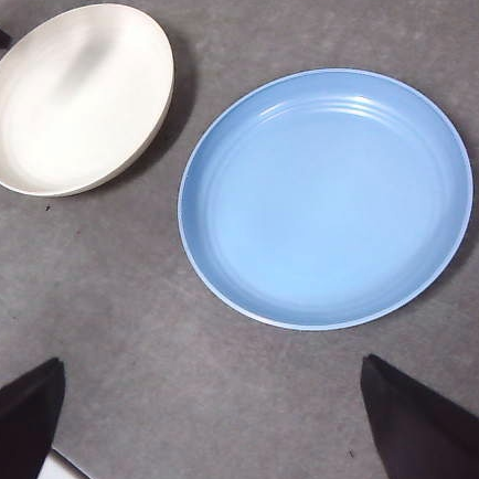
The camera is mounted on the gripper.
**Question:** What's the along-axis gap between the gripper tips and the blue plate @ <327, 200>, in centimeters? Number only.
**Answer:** 24.8

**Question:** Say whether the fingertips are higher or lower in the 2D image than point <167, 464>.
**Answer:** Higher.

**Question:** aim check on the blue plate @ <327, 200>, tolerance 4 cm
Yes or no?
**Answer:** No.

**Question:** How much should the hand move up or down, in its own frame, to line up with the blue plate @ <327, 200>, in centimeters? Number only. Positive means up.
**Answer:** -2.3

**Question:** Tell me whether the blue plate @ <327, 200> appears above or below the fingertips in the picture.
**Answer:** Above.

